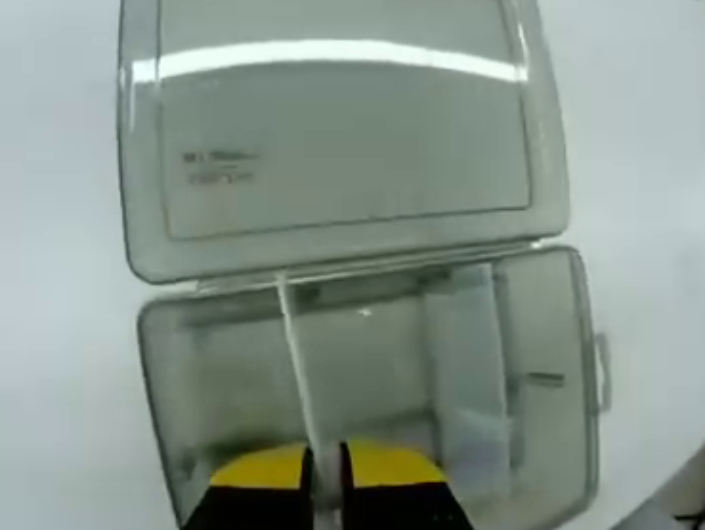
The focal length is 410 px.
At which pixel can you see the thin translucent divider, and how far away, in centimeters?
(291,351), 15.8 centimeters

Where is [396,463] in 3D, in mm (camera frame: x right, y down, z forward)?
(11, 48, 89)

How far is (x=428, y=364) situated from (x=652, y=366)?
0.609 feet

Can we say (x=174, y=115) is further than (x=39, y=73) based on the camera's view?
No

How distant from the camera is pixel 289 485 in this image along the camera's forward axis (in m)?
0.083

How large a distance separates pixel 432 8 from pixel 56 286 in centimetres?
19.0

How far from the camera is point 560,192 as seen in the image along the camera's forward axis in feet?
0.507

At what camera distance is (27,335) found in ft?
0.423

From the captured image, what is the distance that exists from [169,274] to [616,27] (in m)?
0.427

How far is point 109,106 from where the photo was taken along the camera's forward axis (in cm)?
15.3

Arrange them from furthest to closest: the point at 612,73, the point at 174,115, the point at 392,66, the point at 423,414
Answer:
the point at 612,73, the point at 423,414, the point at 392,66, the point at 174,115

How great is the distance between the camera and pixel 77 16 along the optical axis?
0.500ft

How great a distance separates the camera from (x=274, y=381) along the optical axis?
0.154 metres

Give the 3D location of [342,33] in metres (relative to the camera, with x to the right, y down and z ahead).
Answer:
(-0.002, -0.081, 0.126)

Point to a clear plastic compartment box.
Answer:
(555, 398)

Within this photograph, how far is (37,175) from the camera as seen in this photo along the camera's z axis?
0.456 ft

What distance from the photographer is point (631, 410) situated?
0.209m

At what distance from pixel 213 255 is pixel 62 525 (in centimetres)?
14.8

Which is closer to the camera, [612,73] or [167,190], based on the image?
[167,190]
